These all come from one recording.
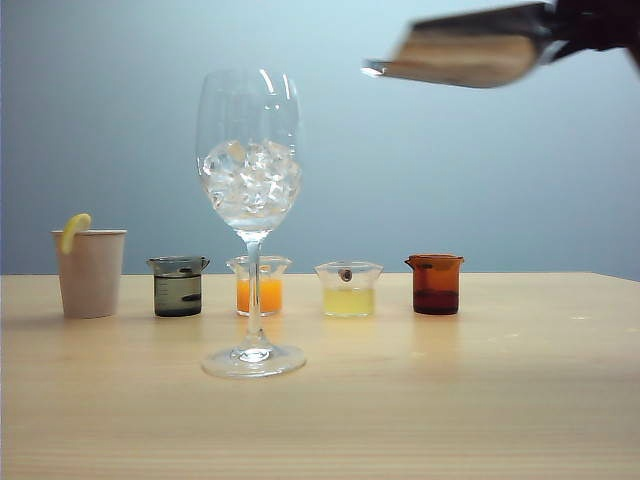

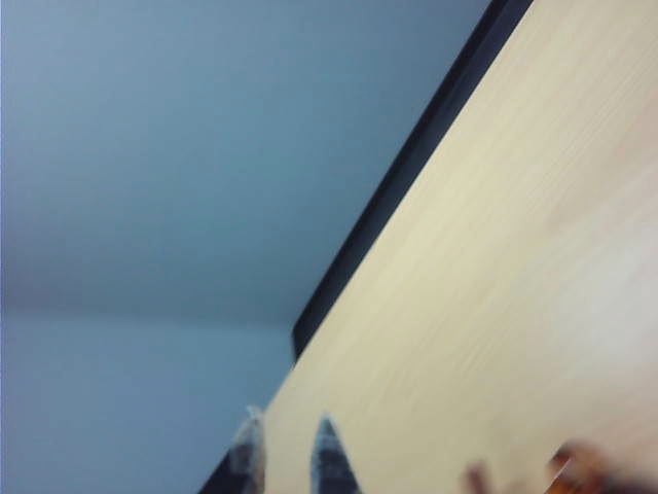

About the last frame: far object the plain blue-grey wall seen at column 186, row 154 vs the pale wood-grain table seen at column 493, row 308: plain blue-grey wall
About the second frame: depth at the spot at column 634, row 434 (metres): 0.3
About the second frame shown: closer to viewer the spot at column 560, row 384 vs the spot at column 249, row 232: spot at column 560, row 384
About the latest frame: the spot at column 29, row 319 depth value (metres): 2.1
